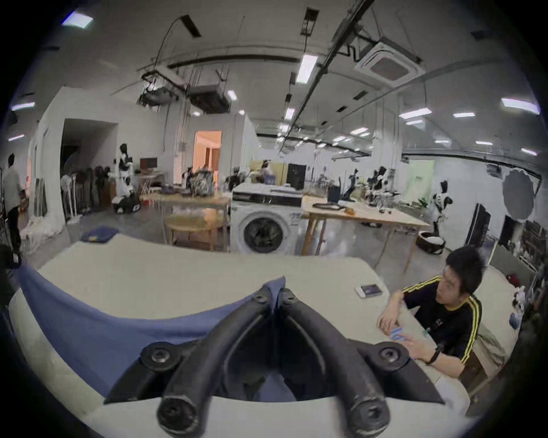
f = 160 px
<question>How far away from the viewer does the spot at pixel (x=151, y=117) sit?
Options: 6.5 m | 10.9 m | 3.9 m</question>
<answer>3.9 m</answer>
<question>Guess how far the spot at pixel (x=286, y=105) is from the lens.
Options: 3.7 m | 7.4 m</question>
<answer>7.4 m</answer>
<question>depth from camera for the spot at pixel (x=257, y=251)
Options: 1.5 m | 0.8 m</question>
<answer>1.5 m</answer>
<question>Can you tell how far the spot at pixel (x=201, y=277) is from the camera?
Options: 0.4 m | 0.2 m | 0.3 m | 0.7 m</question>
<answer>0.7 m</answer>
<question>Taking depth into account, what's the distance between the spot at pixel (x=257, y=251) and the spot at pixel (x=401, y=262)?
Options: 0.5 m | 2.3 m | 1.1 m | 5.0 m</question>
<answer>2.3 m</answer>
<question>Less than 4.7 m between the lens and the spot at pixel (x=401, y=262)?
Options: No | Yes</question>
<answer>Yes</answer>
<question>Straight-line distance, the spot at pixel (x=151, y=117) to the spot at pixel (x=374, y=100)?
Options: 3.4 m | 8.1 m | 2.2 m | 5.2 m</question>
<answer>8.1 m</answer>
